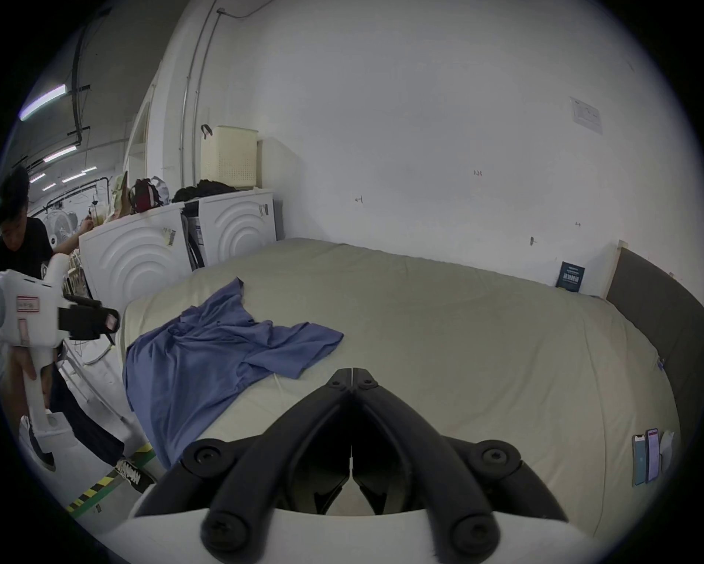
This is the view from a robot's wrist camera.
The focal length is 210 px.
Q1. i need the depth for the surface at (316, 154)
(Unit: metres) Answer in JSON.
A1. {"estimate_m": 1.176}

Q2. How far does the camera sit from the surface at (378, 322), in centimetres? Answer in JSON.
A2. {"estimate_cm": 51.7}

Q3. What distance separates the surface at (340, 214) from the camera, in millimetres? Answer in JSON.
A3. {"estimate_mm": 1260}

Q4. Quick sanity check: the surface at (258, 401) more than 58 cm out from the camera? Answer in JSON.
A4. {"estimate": false}

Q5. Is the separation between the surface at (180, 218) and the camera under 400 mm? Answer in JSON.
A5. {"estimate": false}

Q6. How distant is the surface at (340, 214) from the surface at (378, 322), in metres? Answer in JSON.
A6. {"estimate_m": 0.919}

